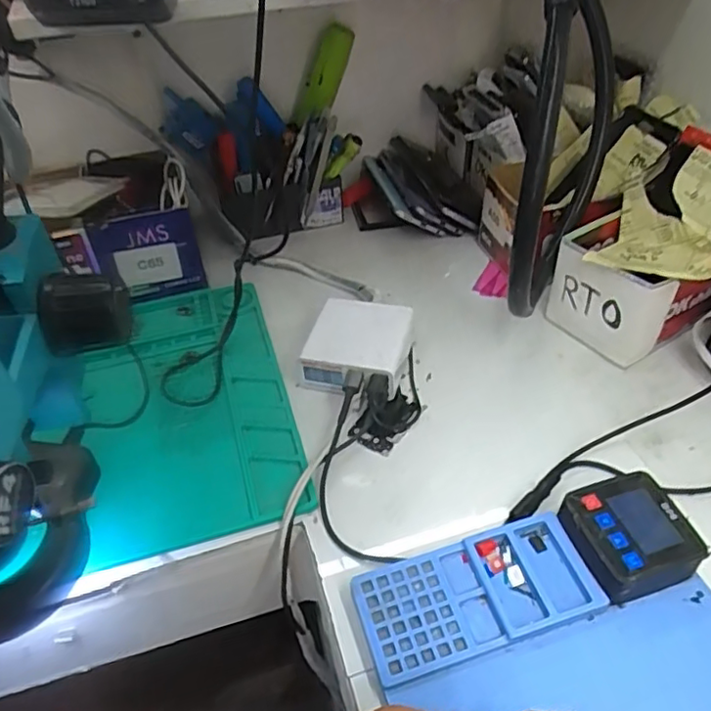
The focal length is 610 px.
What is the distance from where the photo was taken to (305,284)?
658 millimetres

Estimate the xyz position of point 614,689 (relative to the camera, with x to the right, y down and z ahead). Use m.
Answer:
(0.150, 0.194, 0.355)

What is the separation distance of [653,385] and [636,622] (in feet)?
0.745

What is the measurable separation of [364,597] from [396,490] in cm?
10.0

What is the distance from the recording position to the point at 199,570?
1.465ft

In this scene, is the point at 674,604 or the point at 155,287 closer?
the point at 674,604

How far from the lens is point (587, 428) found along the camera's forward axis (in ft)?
1.615

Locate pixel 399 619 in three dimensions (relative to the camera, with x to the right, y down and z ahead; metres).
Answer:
(0.028, 0.165, 0.383)

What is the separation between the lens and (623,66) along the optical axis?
643 mm

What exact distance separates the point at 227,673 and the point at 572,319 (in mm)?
471

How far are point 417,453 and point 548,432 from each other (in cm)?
10.6

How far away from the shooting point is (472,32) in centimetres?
70.8

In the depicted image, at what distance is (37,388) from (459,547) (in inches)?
11.54

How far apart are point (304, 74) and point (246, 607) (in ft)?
1.768

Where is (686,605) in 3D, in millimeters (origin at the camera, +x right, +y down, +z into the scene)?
(209, 158, 387)

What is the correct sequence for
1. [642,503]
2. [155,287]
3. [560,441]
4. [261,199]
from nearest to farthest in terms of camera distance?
[642,503] → [560,441] → [155,287] → [261,199]

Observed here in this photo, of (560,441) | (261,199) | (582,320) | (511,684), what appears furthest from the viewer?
(261,199)

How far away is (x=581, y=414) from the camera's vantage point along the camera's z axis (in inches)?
19.81

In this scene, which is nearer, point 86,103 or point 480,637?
point 480,637

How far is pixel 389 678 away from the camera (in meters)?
0.359

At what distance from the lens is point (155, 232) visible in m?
0.597

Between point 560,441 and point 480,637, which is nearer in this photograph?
point 480,637

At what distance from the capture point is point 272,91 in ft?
2.127
